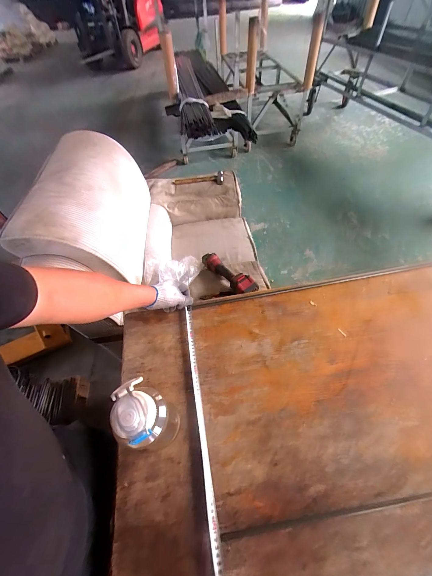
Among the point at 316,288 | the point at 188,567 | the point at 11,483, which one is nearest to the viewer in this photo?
the point at 11,483

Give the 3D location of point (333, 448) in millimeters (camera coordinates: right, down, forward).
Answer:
(262, 360, 530)

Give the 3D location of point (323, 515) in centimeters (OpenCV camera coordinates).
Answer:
(21.1, 44.8, 46.7)

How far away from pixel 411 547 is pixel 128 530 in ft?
1.743

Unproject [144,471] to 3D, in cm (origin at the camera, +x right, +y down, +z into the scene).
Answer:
(-15.7, 40.2, 51.8)

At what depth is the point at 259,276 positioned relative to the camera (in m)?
1.093

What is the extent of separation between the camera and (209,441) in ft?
1.801

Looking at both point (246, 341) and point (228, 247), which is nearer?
point (246, 341)

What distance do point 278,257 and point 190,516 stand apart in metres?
1.640

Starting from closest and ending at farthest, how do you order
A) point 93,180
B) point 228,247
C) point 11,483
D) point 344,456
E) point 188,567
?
point 11,483 < point 188,567 < point 344,456 < point 93,180 < point 228,247

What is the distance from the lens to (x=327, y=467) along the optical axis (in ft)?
1.681

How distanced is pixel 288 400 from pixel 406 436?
259 millimetres

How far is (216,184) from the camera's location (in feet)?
5.051

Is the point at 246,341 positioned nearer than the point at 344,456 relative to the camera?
No

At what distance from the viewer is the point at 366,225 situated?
187.7cm

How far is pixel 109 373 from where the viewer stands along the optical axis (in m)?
1.456

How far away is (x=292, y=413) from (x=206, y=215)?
4.190 feet

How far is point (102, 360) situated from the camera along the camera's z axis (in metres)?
1.475

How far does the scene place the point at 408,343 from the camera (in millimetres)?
647

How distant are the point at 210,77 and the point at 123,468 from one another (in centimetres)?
279.2

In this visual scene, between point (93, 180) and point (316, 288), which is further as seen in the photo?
point (93, 180)

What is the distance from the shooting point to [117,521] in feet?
1.550

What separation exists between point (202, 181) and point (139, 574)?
1.625m
